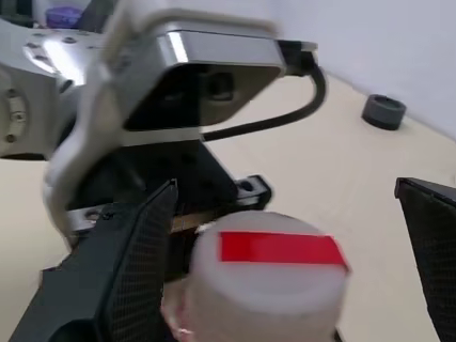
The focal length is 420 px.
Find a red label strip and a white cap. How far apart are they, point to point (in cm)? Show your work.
Red label strip: at (239, 247), depth ~ 10.2 cm
White cap: at (263, 317), depth ~ 9.0 cm
Gap across the image ~ 1.4 cm
Depth gap = 10.2 - 9.0 = 1.2 cm
Distance = sqrt(gap across the image**2 + depth gap**2) = sqrt(1.4**2 + 1.2**2) = 1.8 cm
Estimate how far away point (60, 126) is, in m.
0.189
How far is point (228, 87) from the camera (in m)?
0.129
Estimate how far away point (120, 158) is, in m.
0.147
